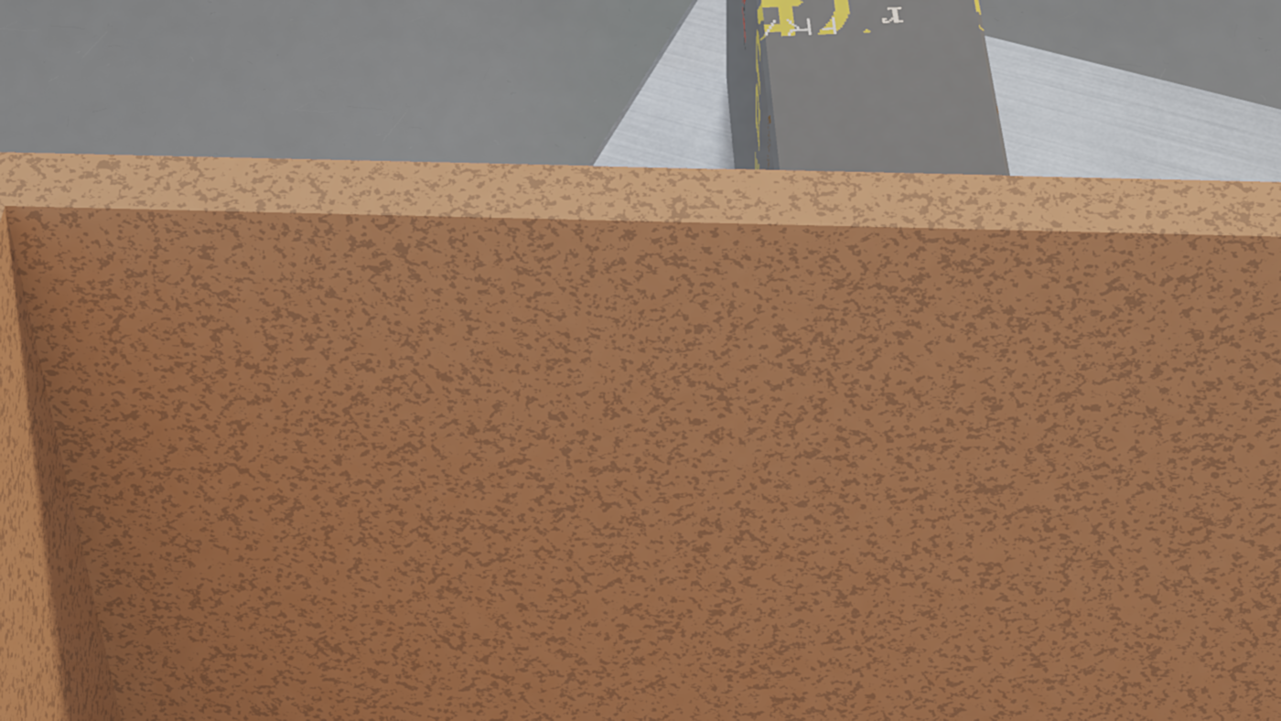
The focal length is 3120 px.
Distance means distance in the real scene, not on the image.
The distance of pixel 327,28 from pixel 220,411 is about 148.3 cm.
The distance from pixel 1017,269 to pixel 1124,296 is 1.4 cm.
From the camera, pixel 143,91 is more distant than pixel 863,490 by 142.3 cm.
The straight-line distance between pixel 143,91 and pixel 863,490 is 146.9 cm.
Relative to the camera, pixel 564,178 sits at a depth of 38.3 cm.
Of the two, pixel 327,28 and pixel 1017,269, the farther is pixel 327,28.
From the lens, pixel 1124,296 is about 38.2 cm away.
